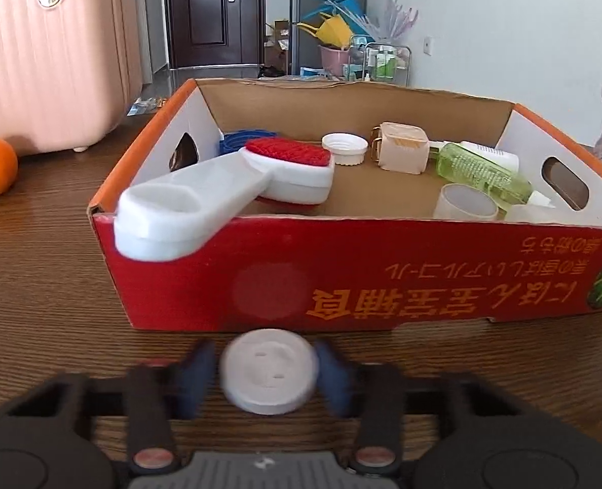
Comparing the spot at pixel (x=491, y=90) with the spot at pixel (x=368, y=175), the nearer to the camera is the spot at pixel (x=368, y=175).
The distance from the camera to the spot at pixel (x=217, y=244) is 14 centimetres.
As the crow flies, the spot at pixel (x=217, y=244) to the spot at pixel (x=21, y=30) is 32 centimetres.
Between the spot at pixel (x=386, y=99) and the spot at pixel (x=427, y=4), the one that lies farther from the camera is the spot at pixel (x=427, y=4).
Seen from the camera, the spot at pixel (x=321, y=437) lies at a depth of 14 centimetres.
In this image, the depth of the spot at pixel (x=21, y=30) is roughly 24 centimetres.
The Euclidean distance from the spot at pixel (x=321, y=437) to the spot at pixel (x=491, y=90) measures 130 centimetres.
